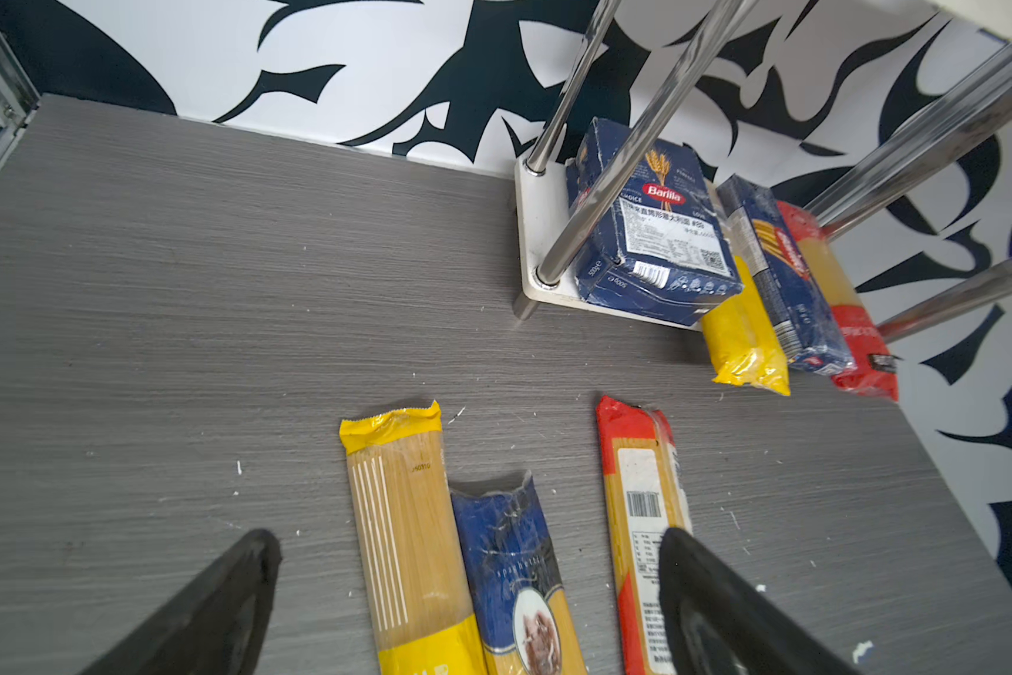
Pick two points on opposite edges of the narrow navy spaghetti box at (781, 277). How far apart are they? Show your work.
Actual span ~ 27.4 cm
Endpoints: (733, 175), (828, 375)
Span in the image = sqrt((828 - 733)**2 + (375 - 175)**2) = 221 px
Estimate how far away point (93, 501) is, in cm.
27.9
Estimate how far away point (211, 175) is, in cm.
43.4
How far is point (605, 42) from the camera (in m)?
0.477
